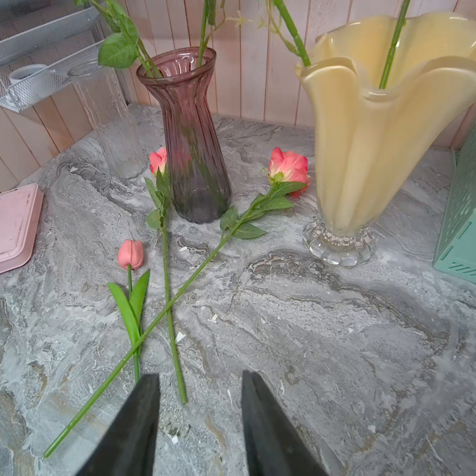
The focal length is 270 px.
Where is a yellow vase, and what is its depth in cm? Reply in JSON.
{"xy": [373, 135], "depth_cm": 21.4}
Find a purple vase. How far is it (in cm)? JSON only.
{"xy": [191, 135], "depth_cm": 35.7}
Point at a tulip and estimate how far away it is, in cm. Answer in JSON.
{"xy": [132, 254], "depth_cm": 39.3}
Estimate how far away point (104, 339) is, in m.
0.346
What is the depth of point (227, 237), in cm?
40.0
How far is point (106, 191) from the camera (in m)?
0.559
